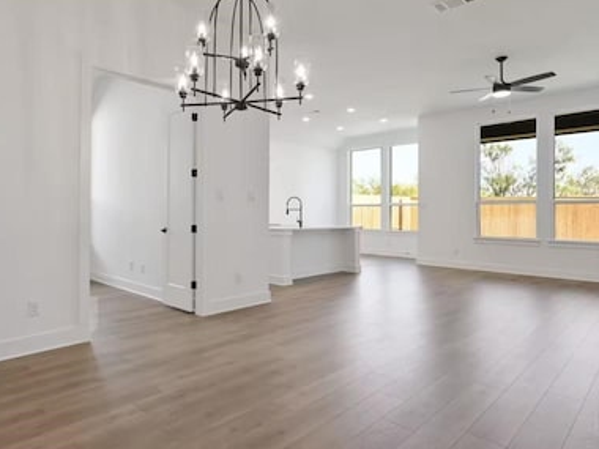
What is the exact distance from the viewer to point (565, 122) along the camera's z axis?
7.61m

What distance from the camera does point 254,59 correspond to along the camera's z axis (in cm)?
242

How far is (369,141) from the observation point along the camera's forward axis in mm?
11438

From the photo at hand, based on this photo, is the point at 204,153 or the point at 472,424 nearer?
the point at 472,424

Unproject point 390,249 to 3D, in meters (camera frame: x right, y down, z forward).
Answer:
(2.23, 0.62, 11.00)

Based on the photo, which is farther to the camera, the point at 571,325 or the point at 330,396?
the point at 571,325

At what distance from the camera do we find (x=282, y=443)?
2068 mm

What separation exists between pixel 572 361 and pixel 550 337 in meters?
0.63

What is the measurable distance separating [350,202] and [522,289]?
5941 millimetres

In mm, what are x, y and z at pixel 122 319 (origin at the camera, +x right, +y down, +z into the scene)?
(-1893, 993, 4253)

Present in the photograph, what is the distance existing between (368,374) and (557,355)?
164 centimetres

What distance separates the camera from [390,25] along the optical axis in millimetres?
4717

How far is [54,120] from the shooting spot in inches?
127

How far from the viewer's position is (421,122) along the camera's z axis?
932 centimetres

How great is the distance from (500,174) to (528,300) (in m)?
3.38

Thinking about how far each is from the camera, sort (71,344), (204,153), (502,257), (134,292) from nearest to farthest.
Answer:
(71,344) < (204,153) < (134,292) < (502,257)

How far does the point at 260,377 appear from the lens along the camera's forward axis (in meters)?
2.88

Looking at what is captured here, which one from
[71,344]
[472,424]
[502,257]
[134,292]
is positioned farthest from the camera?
[502,257]

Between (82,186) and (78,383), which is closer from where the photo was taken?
(78,383)

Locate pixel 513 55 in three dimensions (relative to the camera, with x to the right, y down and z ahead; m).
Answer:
(2.76, -2.23, 5.72)

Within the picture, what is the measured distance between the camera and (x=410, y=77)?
21.8 ft

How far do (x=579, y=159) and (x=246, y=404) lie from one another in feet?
24.4

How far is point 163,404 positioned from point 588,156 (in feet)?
25.7
